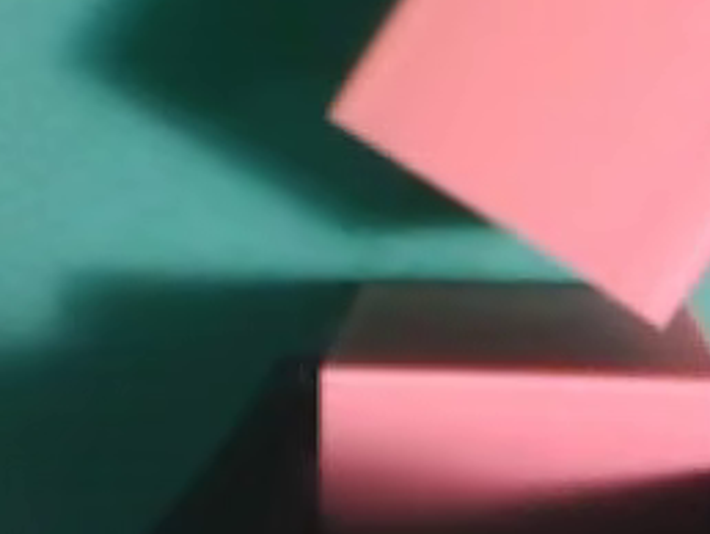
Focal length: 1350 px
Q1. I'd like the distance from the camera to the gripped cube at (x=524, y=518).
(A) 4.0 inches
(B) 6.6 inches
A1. (A) 4.0 inches

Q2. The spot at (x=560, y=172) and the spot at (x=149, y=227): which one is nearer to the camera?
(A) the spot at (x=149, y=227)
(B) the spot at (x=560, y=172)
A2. (B) the spot at (x=560, y=172)

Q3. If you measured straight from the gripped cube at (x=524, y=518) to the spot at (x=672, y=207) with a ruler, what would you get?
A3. 1.0 inches

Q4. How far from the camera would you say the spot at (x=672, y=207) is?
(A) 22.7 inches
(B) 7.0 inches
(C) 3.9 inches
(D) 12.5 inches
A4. (C) 3.9 inches

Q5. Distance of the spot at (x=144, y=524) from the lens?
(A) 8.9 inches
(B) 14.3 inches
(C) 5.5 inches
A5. (C) 5.5 inches

